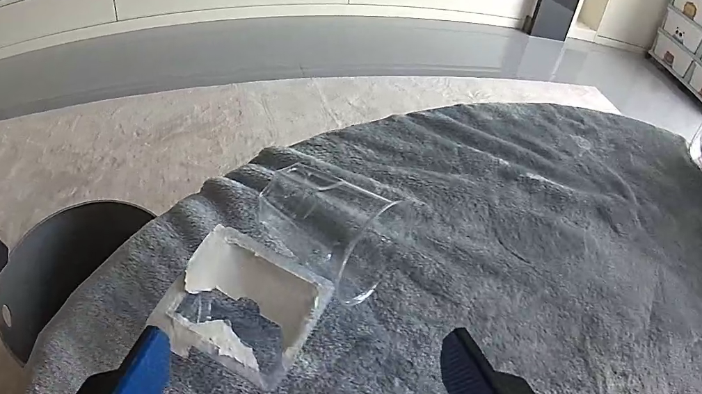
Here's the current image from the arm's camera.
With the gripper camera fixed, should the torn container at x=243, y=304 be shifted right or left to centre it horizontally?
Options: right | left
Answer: right
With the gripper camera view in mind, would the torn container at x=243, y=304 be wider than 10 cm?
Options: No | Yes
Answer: No
